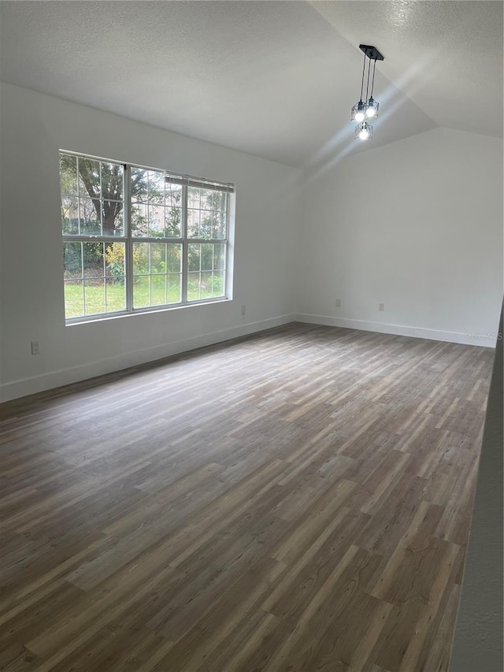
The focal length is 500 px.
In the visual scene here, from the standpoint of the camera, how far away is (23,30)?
305cm

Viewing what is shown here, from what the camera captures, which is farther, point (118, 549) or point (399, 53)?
point (399, 53)

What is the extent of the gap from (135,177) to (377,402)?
124 inches

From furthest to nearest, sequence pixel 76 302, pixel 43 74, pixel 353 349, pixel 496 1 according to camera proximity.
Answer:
pixel 353 349 > pixel 76 302 > pixel 43 74 > pixel 496 1

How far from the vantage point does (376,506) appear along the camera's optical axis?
2656 millimetres

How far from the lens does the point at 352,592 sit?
78.8 inches

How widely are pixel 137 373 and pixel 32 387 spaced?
3.30ft

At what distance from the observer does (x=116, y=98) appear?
13.6 feet

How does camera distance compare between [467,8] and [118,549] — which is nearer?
[118,549]

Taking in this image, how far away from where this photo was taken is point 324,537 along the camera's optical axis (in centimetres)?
236

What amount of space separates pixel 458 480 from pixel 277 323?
4849mm

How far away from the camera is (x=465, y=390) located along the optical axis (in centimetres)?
473

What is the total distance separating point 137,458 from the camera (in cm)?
309

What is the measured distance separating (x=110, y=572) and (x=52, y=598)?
0.79 ft

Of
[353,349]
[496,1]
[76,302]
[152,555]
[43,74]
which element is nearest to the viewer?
[152,555]

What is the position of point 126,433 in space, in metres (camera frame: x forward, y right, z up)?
(3.45, -0.87, -0.68)

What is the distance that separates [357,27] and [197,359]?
3.40 metres

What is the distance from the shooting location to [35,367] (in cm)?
416

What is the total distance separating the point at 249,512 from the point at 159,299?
3.32 metres

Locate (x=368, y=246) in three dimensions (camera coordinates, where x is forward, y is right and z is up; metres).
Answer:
(7.30, 1.72, 1.32)

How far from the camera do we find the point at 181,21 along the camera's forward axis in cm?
322

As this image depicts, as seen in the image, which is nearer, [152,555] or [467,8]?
[152,555]

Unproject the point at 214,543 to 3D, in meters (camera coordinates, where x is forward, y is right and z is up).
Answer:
(2.29, -0.17, -0.96)
